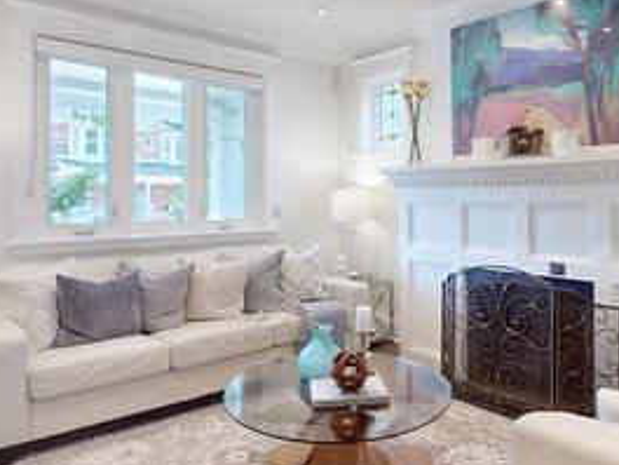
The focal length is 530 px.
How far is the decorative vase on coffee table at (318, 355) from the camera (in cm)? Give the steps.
Edge pixels: (329, 325), (308, 381)
Real size ~ 27.2 cm
Size in pixels = sqrt((329 - 308)**2 + (381 - 325)**2) = 60 px
Depth = focal length * real size / size in pixels = 530 * 27.2 / 60 = 240.3 cm
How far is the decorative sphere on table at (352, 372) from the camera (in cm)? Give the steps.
Edge pixels: (350, 351), (350, 392)
Real size ~ 16.8 cm
Size in pixels = 392 - 351 = 41 px
Depth = focal length * real size / size in pixels = 530 * 16.8 / 41 = 217.2 cm
